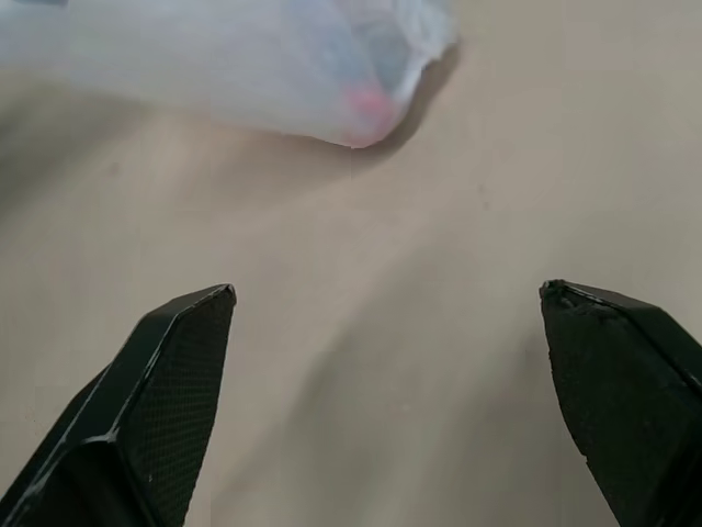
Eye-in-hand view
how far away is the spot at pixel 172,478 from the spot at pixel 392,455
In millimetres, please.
Approximately 72 millimetres
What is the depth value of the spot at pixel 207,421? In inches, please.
Approximately 3.2 inches
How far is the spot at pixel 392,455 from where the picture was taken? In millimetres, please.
Approximately 122 millimetres
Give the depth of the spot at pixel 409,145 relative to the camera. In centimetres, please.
Approximately 18.9 centimetres
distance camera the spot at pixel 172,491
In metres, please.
Approximately 0.066 metres
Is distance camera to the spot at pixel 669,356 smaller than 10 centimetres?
Yes
